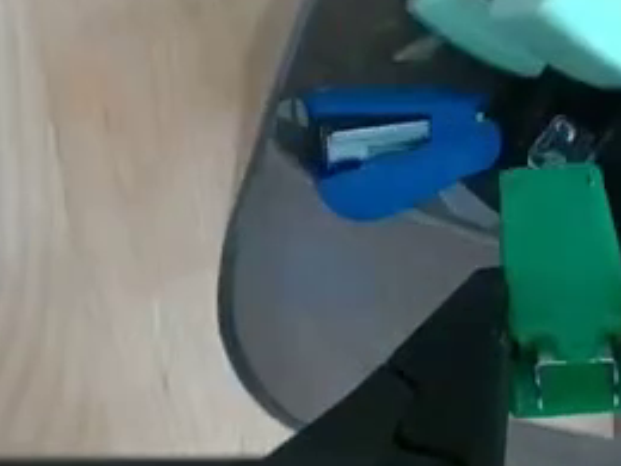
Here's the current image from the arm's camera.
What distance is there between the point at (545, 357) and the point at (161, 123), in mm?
That's roughly 100 millimetres.
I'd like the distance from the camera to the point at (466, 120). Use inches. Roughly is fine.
I'd estimate 6 inches.
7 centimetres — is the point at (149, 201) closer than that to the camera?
No
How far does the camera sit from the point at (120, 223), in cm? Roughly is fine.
It's 17 centimetres away.
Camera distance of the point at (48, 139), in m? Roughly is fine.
The depth is 0.16 metres.
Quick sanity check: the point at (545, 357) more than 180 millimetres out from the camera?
No
